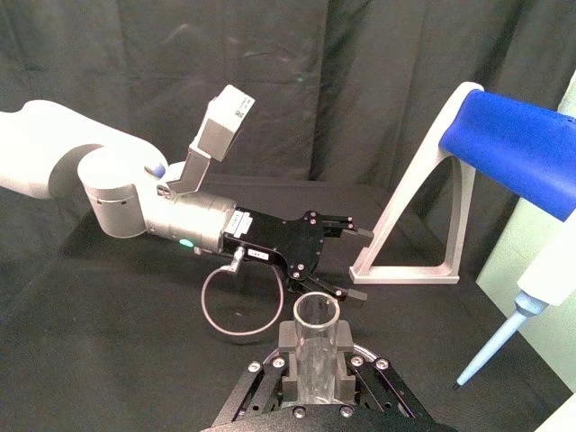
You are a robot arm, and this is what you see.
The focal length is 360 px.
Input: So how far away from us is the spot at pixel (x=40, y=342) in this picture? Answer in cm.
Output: about 35.4 cm
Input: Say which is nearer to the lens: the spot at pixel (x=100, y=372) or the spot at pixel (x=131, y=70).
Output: the spot at pixel (x=100, y=372)
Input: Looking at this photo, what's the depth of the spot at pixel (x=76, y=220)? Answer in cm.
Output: about 85.6 cm
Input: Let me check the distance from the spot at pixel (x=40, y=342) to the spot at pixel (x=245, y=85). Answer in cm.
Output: about 55.7 cm
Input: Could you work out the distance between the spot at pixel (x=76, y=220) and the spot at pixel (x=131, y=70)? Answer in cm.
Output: about 39.7 cm
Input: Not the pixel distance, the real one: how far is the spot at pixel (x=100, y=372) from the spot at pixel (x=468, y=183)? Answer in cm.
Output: about 46.4 cm
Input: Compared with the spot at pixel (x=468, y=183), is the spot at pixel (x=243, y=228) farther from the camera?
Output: no
